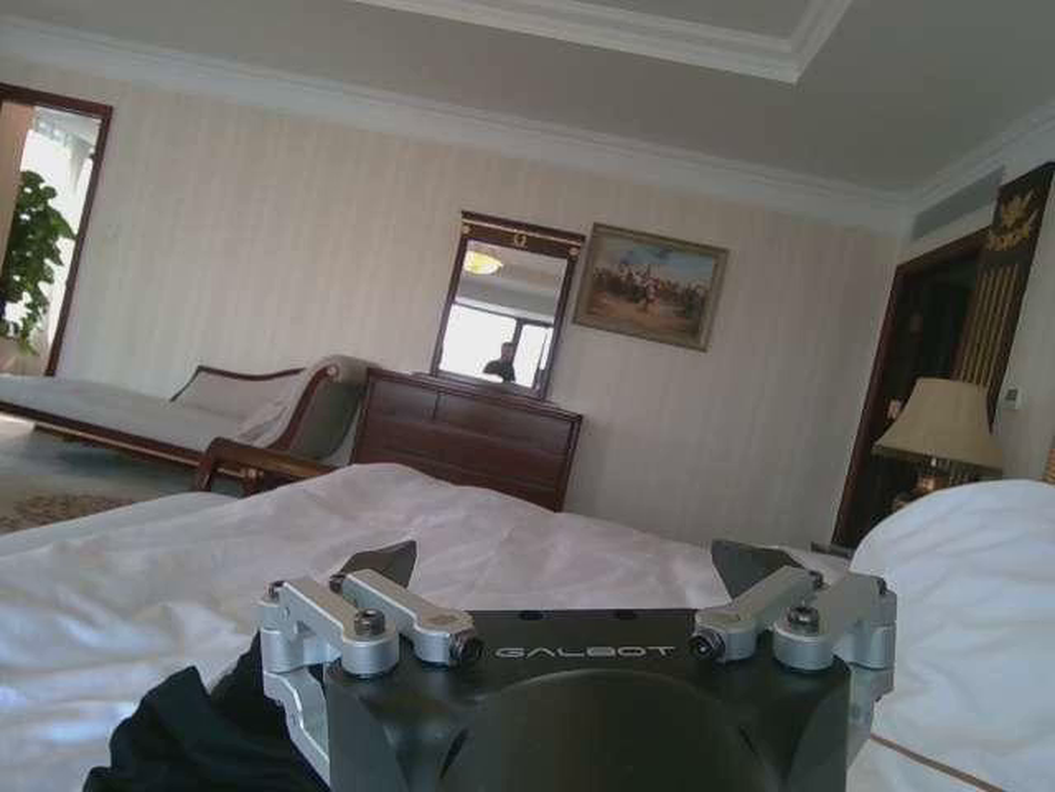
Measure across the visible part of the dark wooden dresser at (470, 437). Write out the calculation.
Physical size ≈ 108.3 cm
Opposite edges: (362, 412), (571, 461)
Size in the image = sqrt((571 - 362)^2 + (461 - 412)^2) = 215 px
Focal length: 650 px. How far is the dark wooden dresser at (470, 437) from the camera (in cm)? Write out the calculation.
Distance = focal length * physical size / size in the image = 650 * 108.3 / 215 = 327.4 cm
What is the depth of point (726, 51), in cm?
268.0
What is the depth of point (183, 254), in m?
3.793
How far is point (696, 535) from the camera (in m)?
3.629
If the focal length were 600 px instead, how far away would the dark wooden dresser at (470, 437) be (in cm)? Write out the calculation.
Distance = focal length * physical size / size in the image = 600 * 108.3 / 215 = 302.2 cm
